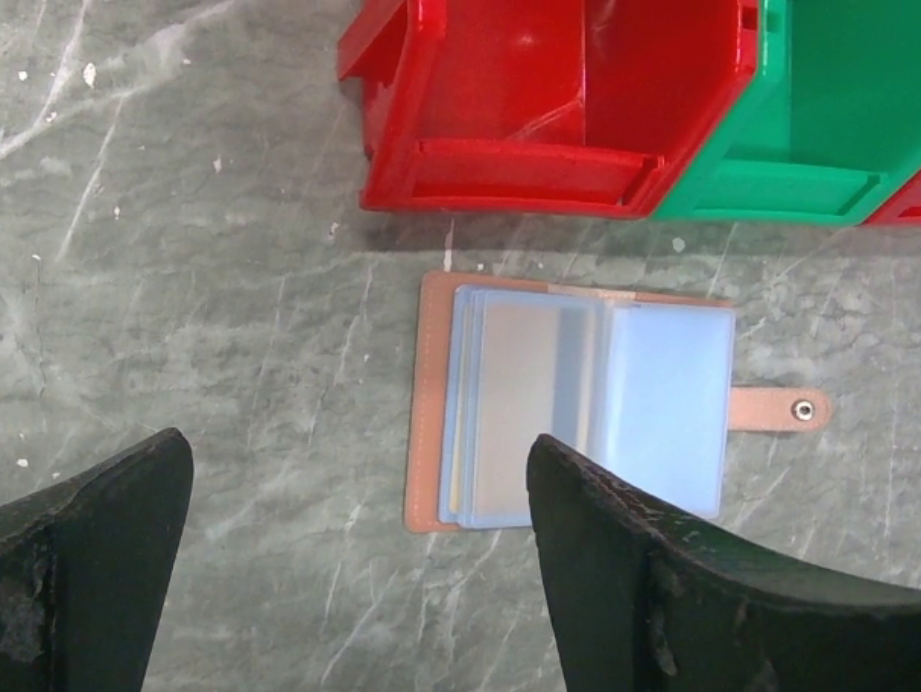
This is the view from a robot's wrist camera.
fingertip-to-red bin @ (547, 105) distance:
19.2 centimetres
distance, fingertips to the green bin @ (870, 87):
28.8 centimetres
